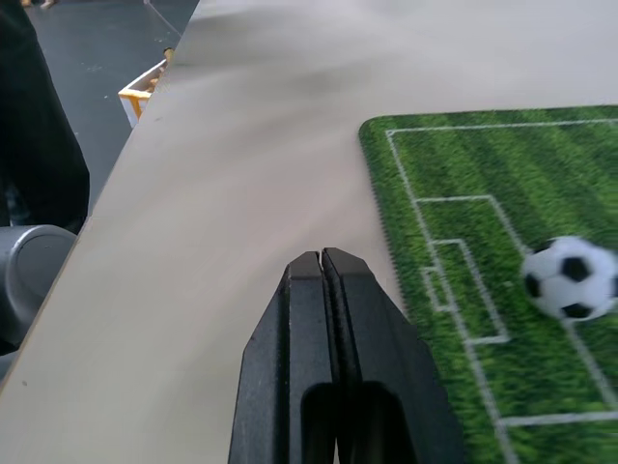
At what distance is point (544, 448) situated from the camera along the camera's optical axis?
87 mm

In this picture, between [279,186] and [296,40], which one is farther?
[296,40]

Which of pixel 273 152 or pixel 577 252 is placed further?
pixel 273 152

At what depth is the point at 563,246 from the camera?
0.104m

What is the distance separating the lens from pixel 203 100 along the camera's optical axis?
20.3cm

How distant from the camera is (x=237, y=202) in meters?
0.147

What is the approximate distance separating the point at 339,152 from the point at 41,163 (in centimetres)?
92.6

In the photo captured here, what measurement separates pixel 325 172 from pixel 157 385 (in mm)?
98

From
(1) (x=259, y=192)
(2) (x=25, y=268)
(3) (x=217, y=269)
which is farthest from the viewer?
(2) (x=25, y=268)

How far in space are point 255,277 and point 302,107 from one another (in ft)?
0.348

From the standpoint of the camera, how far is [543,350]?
0.335 ft

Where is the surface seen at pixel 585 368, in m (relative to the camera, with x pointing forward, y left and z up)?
(0.098, -0.073, -0.036)

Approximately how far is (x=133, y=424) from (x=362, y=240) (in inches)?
3.36

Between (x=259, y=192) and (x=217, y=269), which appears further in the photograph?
(x=259, y=192)

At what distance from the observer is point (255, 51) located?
0.245 metres

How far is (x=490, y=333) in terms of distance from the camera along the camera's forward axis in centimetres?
10.6

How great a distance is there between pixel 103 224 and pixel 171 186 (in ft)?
0.097

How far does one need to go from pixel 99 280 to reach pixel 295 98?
131 millimetres

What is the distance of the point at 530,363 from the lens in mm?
100

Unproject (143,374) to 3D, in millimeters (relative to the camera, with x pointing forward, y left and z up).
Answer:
(102, 43, -39)

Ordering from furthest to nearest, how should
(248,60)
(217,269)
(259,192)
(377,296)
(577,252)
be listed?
1. (248,60)
2. (259,192)
3. (217,269)
4. (577,252)
5. (377,296)

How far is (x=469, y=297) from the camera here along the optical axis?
0.374 feet

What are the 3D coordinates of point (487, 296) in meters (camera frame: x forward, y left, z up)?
(0.114, -0.055, -0.020)
